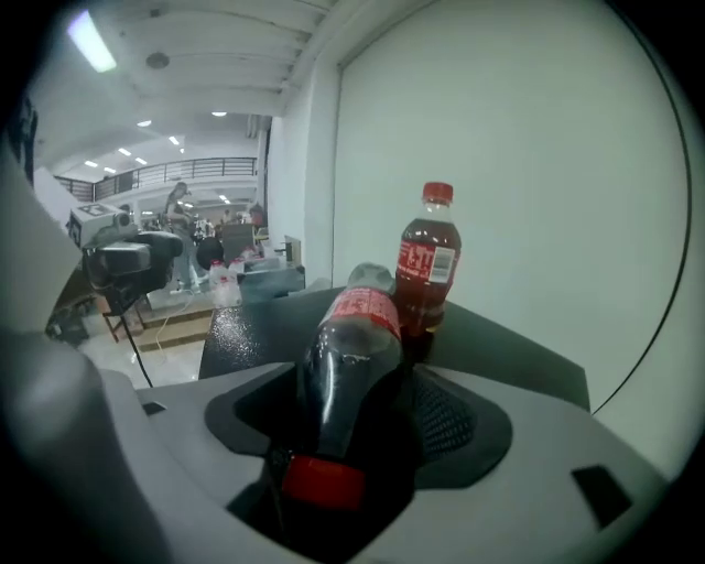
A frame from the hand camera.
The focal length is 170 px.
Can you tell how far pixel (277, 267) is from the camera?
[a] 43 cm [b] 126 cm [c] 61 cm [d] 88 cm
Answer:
b
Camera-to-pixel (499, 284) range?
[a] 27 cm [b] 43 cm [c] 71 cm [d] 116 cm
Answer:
b
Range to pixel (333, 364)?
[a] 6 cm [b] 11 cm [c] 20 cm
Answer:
a
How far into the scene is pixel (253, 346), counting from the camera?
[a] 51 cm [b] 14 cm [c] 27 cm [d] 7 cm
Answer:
b
